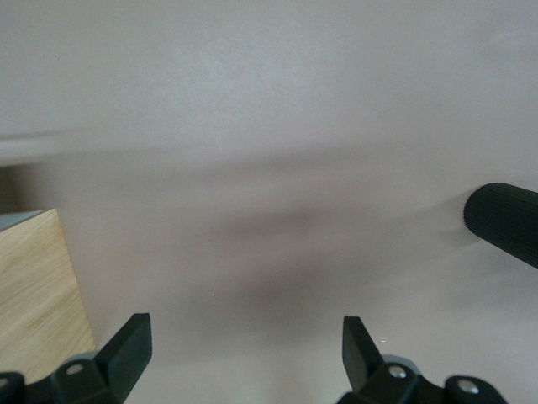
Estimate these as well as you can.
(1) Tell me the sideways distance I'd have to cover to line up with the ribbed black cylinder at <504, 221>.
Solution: right: 34.2 cm
